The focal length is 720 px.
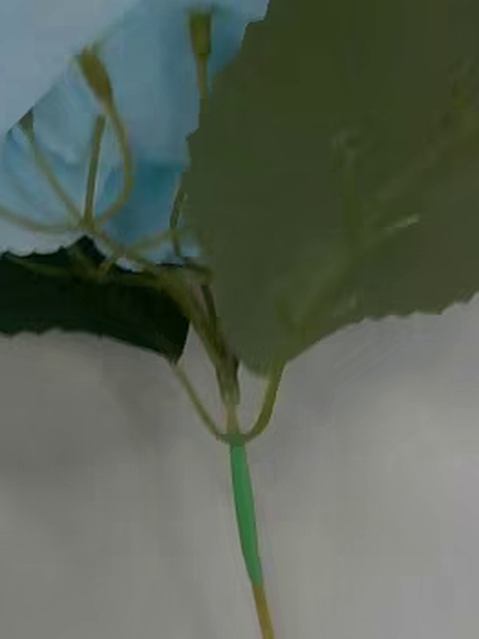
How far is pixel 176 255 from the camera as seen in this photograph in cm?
15.7

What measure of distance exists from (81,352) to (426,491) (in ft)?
0.336

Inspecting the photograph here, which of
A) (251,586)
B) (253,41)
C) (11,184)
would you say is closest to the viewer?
(253,41)

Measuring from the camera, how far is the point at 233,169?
0.440 feet

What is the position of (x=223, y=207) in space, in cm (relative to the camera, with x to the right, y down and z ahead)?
(-0.3, -2.1, 13.9)

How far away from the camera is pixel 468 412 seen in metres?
0.194

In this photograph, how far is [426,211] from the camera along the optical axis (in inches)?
5.83

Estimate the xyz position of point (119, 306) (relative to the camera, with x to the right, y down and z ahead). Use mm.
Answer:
(-29, -3, 170)

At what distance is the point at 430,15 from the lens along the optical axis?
11.7 centimetres

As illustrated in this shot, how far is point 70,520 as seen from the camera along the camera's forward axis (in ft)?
0.656

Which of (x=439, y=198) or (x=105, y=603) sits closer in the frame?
(x=439, y=198)

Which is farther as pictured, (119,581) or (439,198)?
(119,581)

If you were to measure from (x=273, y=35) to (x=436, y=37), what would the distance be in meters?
0.027

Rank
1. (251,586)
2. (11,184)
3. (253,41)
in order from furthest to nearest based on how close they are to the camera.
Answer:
(251,586) → (11,184) → (253,41)

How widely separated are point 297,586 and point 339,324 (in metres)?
0.075

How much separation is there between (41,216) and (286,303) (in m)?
0.054

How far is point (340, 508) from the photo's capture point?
19.3cm

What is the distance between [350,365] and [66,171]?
0.312 ft

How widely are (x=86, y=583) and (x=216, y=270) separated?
10.4 centimetres

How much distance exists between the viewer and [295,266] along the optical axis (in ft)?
0.487

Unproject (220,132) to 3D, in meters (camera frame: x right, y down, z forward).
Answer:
(-0.004, -0.033, 0.129)

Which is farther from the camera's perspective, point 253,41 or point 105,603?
point 105,603

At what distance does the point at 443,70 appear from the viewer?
12.5cm
